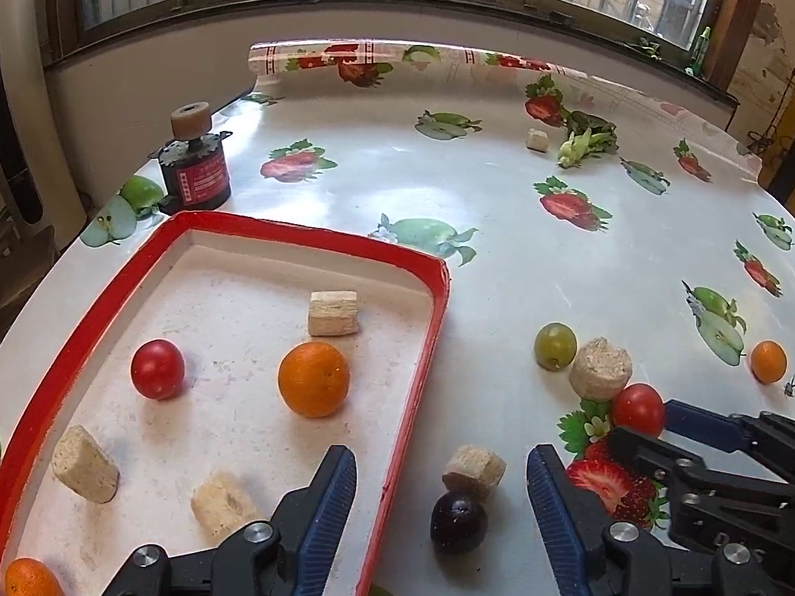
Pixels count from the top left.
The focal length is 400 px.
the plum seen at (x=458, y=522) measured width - 0.024m.
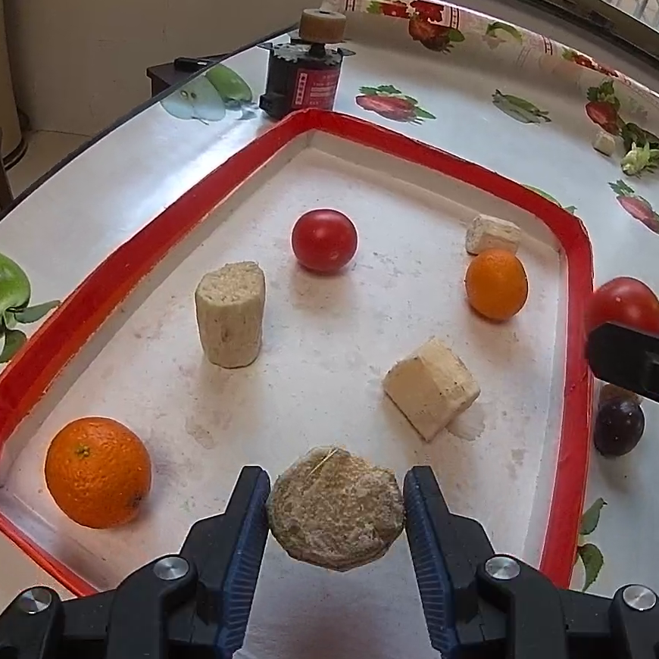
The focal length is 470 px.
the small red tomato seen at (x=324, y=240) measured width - 0.032m.
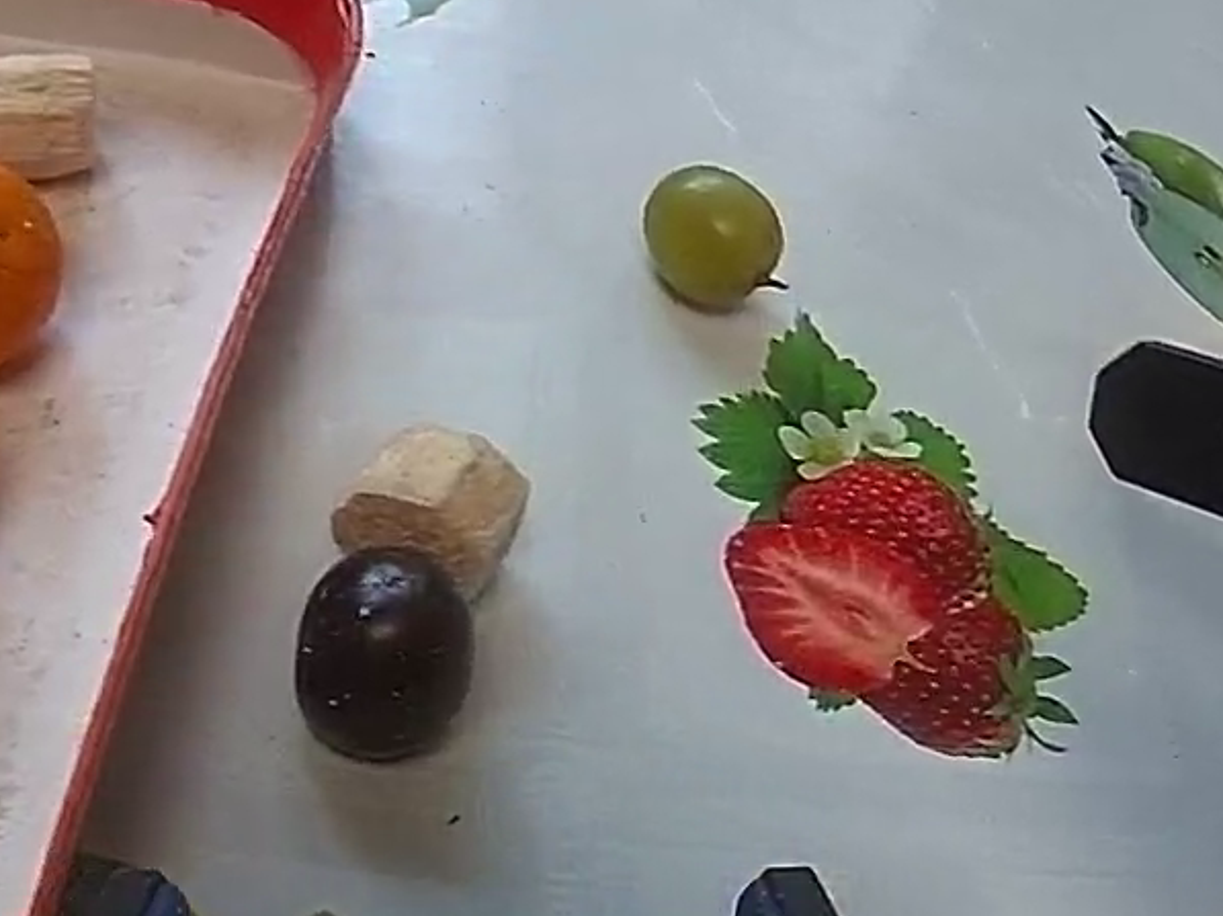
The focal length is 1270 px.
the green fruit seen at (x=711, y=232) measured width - 0.028m.
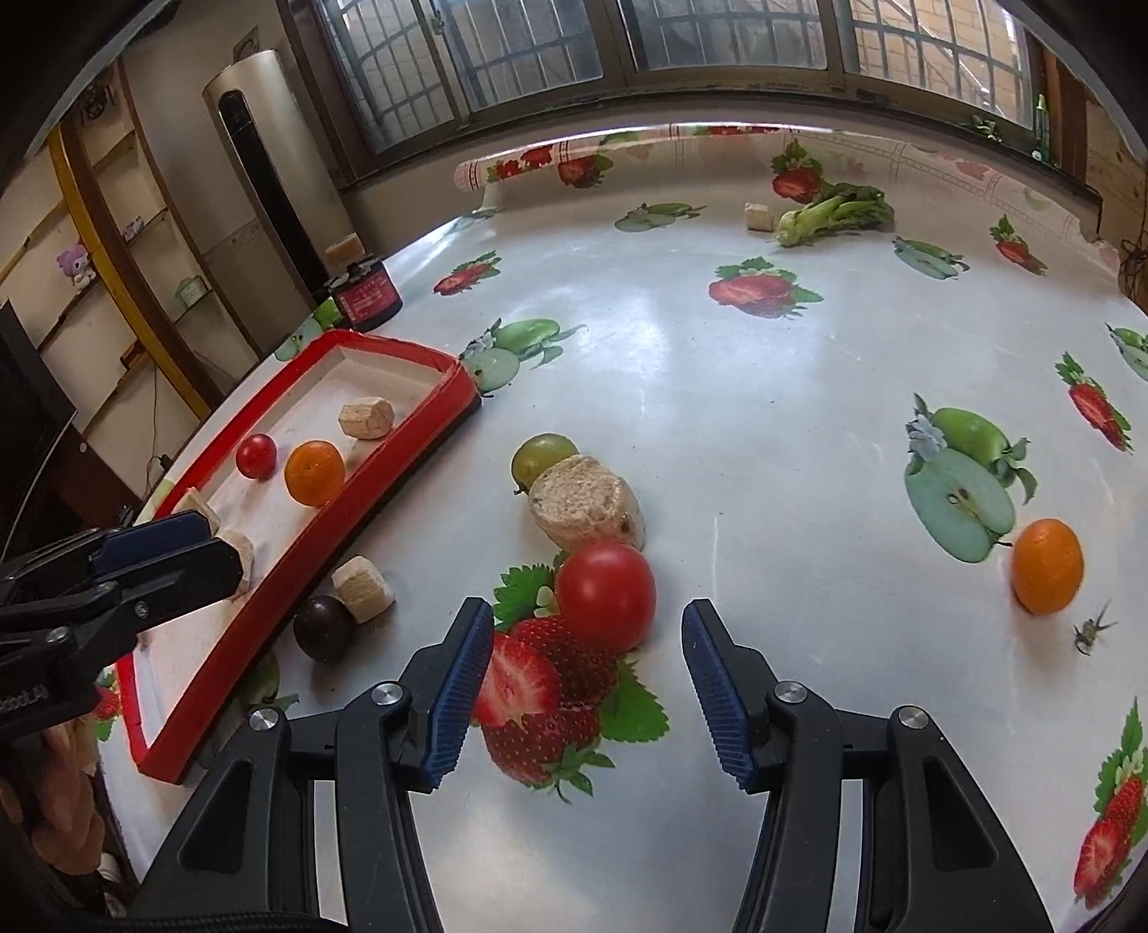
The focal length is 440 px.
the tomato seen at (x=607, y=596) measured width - 0.031m.
